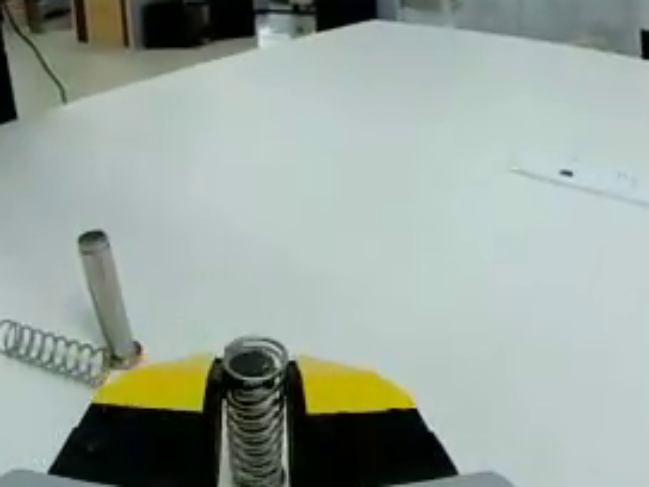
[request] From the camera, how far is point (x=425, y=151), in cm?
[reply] 38.6 centimetres.
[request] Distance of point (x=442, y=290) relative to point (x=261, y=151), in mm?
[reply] 201 millimetres.
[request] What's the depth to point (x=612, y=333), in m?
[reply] 0.206 metres.
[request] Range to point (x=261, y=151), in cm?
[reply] 38.2 centimetres.
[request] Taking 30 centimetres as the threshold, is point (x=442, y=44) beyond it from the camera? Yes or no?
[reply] Yes.
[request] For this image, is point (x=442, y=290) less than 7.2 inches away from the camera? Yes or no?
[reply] No.
